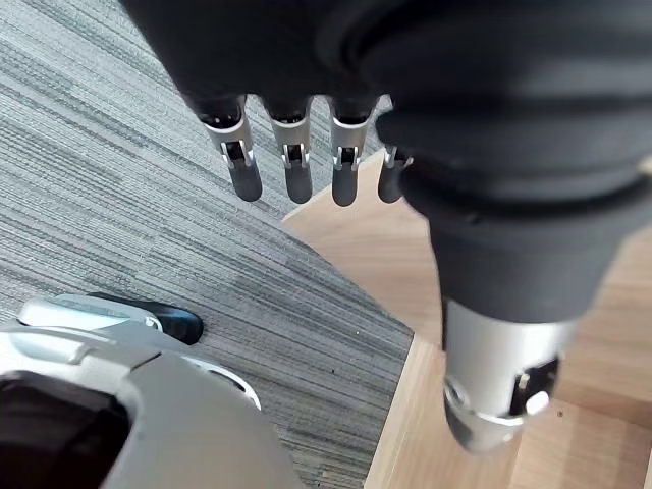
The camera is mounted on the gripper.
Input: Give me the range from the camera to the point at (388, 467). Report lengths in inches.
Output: 26 in
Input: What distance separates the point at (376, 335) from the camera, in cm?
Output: 72 cm
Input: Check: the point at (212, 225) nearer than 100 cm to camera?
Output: yes
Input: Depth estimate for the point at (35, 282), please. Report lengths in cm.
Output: 48 cm
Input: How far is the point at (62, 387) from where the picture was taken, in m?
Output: 0.12 m
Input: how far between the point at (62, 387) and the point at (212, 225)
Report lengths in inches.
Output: 20 in
